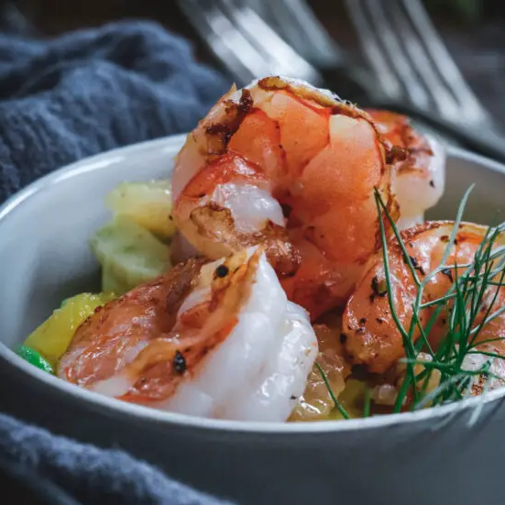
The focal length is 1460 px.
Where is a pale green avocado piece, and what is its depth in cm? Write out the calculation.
Pixel: (128, 255)
Opposite edges: (93, 236), (160, 273)
Apparent size = sqrt((160 - 93)^2 + (273 - 236)^2) = 77 px
Actual size ≈ 1.6 cm
Distance from the camera = focal length * actual size / apparent size = 1460 * 1.6 / 77 = 30.3 cm
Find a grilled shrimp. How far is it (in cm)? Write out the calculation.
Pixel: (288, 185)
Opposite edges: (196, 128), (376, 240)
Apparent size = sqrt((376 - 196)^2 + (240 - 128)^2) = 212 px
Actual size ≈ 3.8 cm
Distance from the camera = focal length * actual size / apparent size = 1460 * 3.8 / 212 = 26.2 cm
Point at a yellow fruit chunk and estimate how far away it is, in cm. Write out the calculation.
Pixel: (64, 325)
Opposite edges: (38, 351), (114, 293)
Apparent size = sqrt((114 - 38)^2 + (351 - 293)^2) = 96 px
Actual size ≈ 1.8 cm
Distance from the camera = focal length * actual size / apparent size = 1460 * 1.8 / 96 = 27.4 cm
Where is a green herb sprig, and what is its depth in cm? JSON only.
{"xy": [477, 299], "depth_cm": 26.3}
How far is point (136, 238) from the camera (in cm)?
29.7
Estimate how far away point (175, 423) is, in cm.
22.4
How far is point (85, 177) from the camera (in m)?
0.308
